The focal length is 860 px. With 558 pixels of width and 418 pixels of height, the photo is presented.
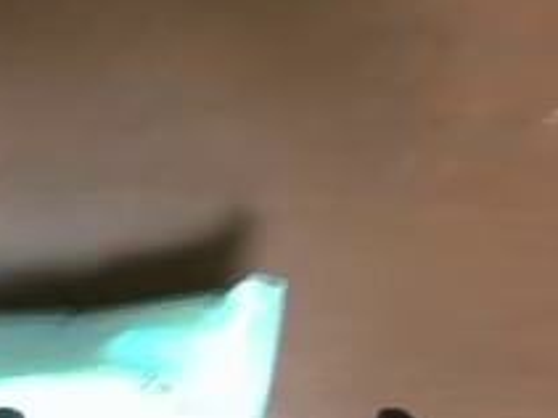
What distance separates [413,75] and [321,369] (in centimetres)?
7.6

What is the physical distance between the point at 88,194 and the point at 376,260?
2.88 inches

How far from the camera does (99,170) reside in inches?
7.70

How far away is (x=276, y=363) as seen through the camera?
215 mm

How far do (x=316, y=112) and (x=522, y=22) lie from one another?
0.058m

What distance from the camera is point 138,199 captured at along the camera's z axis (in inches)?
7.84

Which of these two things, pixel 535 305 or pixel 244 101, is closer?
pixel 244 101

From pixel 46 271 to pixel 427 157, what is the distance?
3.81 inches

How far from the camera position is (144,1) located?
0.193 m

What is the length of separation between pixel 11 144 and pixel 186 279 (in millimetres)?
52

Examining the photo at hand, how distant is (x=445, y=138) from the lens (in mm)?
218

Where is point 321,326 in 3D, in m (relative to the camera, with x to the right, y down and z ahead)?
(0.010, 0.029, 0.217)

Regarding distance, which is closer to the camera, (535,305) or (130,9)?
(130,9)

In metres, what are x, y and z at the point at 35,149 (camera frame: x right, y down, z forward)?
(-0.056, -0.014, 0.191)

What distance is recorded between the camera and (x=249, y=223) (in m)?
0.208

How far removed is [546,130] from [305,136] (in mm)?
64

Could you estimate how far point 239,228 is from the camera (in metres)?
0.207

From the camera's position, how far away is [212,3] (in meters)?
0.197

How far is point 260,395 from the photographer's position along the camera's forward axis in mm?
211

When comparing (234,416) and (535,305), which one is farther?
(535,305)

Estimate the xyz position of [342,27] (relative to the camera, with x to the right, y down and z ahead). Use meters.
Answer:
(0.015, -0.044, 0.207)
